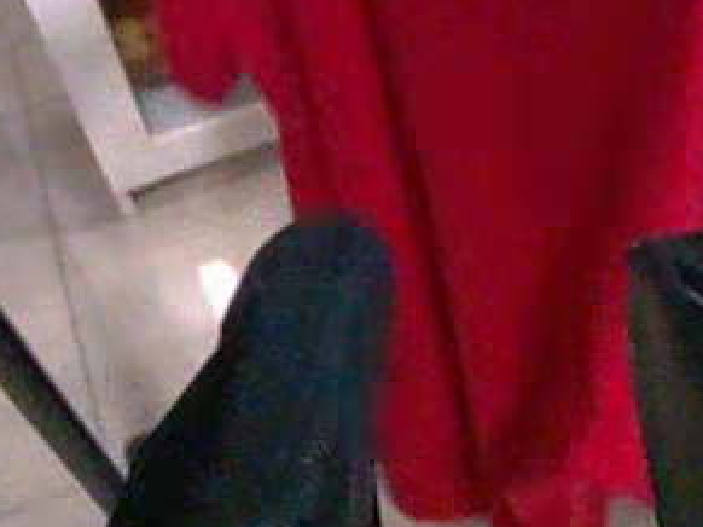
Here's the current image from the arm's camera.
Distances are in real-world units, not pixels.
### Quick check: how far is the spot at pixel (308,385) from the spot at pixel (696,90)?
248 mm

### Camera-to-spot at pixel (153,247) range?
1131 mm

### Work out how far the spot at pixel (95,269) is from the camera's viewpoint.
1118 mm

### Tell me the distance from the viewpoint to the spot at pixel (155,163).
1078 mm

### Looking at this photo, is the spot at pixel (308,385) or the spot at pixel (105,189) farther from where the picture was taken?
the spot at pixel (105,189)

